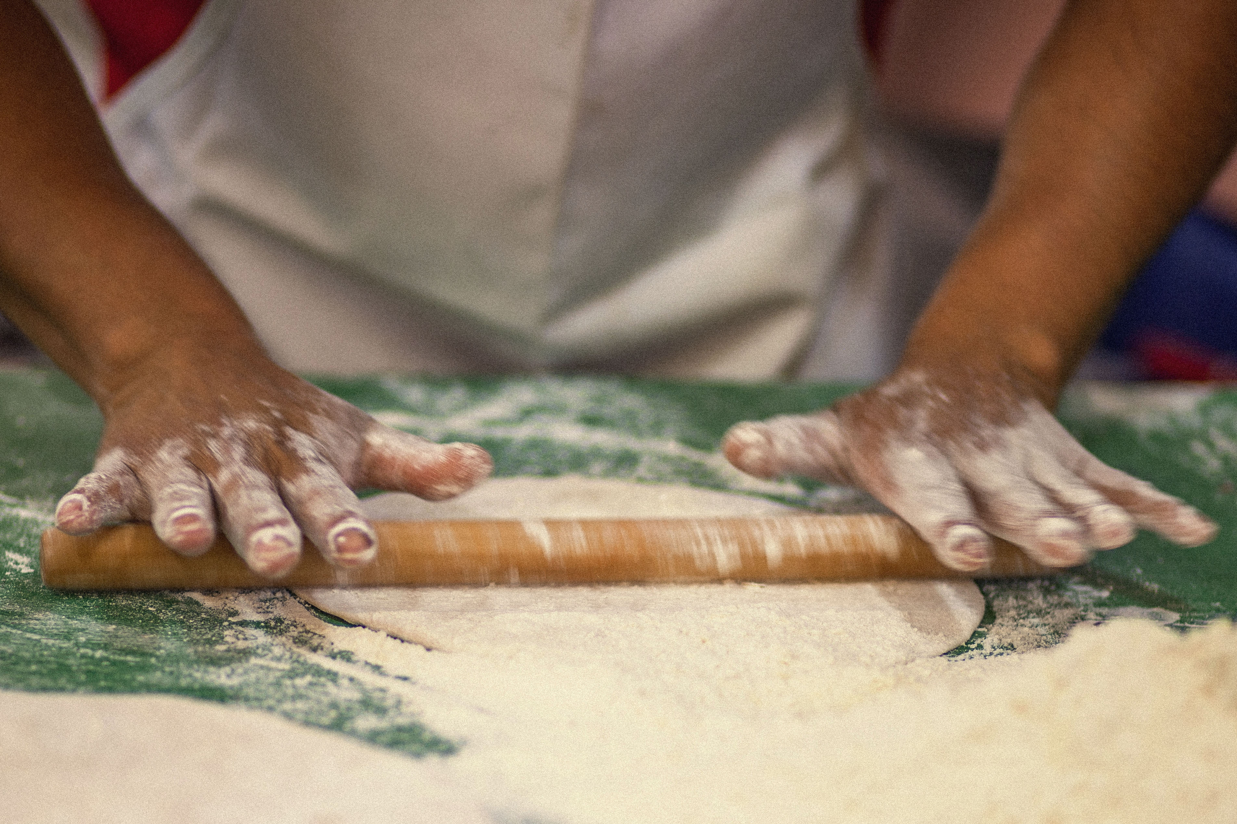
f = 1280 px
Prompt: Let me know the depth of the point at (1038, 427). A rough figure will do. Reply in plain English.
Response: From the viewpoint of this photo, the point at (1038, 427) is 58 cm away.

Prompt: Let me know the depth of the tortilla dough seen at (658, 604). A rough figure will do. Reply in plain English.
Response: From the viewpoint of this photo, the tortilla dough seen at (658, 604) is 53 cm away.

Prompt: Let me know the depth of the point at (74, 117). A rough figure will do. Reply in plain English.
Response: From the viewpoint of this photo, the point at (74, 117) is 61 cm away.

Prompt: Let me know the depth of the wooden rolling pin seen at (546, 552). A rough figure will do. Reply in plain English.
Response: From the viewpoint of this photo, the wooden rolling pin seen at (546, 552) is 54 cm away.

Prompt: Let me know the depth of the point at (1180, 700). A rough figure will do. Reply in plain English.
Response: From the viewpoint of this photo, the point at (1180, 700) is 43 cm away.

